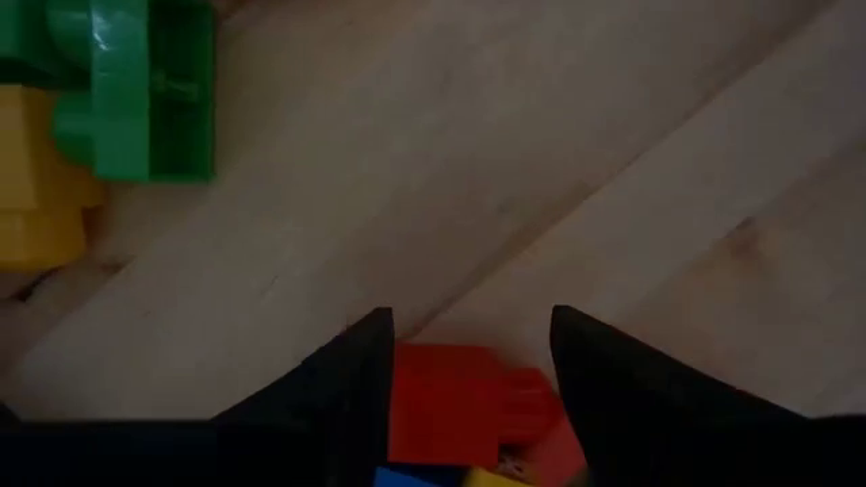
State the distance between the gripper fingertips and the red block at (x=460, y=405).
2.2 in.
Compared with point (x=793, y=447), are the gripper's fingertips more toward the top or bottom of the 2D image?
Top.
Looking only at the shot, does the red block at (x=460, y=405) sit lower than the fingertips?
Yes.
